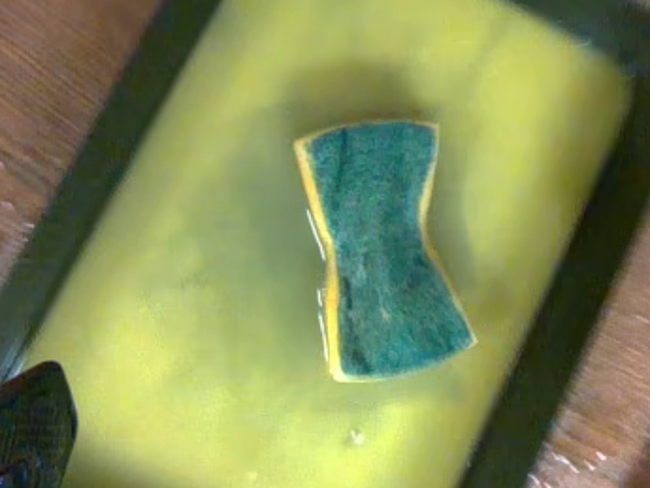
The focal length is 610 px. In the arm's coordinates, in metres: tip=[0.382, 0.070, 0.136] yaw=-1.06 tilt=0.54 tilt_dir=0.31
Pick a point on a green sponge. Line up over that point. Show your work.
Green sponge: pixel (396, 325)
Going straight down, the gripper lands at: (332, 295)
Offset right in the picture ≈ 0.022 m
Offset up in the picture ≈ -0.009 m
Picture right, in the arm's axes = (cos(yaw), sin(yaw)) = (cos(-1.06), sin(-1.06)) = (0.489, -0.872)
Picture up, in the arm's axes = (-sin(yaw), cos(yaw)) = (0.872, 0.489)
Move = offset right × picture right + offset up × picture up = 0.022 × (0.489, -0.872) + (-0.009) × (0.872, 0.489) = (0.003, -0.024) m
New position = tip + move = (0.382, 0.070) + (0.003, -0.024) = (0.385, 0.046) m
Length of the move = √(0.003² + (-0.024)²) = 0.024 m
Lined up before the move (within 0.02 m)? 0.024 ≥ 0.02, so no
